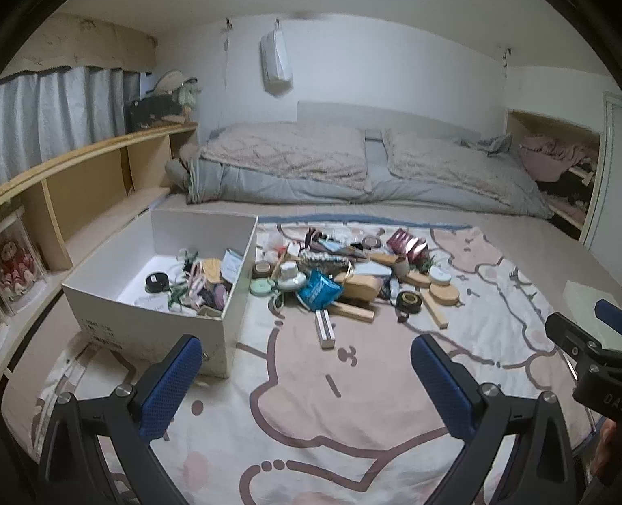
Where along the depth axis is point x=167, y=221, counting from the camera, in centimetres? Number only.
49.2

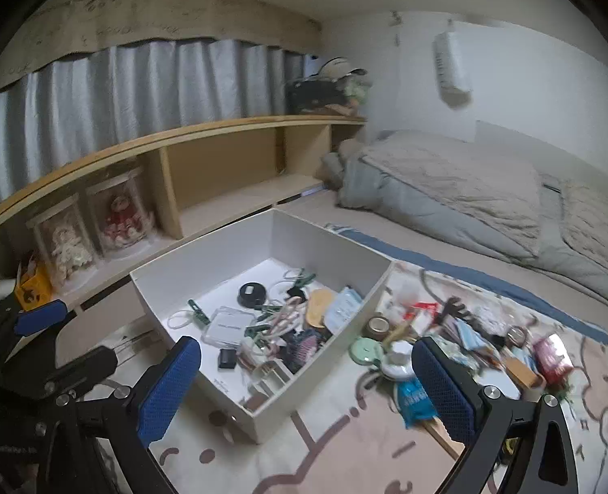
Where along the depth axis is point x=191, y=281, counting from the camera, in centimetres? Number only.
39.2

